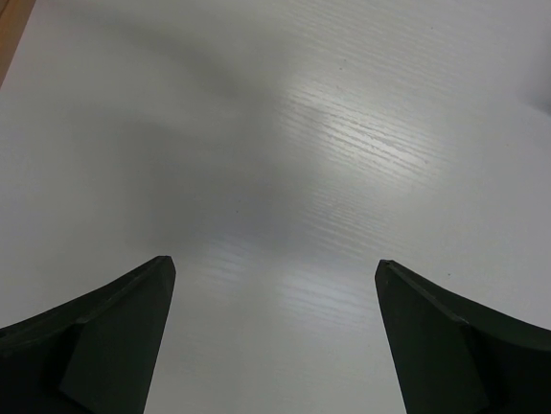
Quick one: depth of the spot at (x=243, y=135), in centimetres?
Roughly 22.6 centimetres
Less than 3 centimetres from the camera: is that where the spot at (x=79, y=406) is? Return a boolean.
False
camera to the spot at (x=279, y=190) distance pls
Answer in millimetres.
Roughly 235 millimetres
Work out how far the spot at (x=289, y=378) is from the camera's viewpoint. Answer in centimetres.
Roughly 27.5 centimetres
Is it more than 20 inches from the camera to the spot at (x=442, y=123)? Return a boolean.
False
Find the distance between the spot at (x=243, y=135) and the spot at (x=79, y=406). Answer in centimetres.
Roughly 17.1 centimetres
